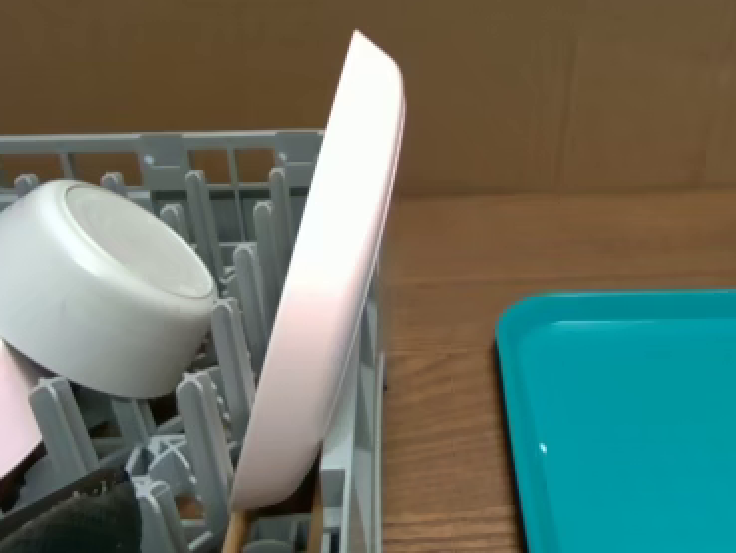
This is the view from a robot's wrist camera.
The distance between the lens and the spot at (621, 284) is 46.2 cm.
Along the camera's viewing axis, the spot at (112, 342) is 29.0 cm out.
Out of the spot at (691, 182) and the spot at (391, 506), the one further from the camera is the spot at (691, 182).
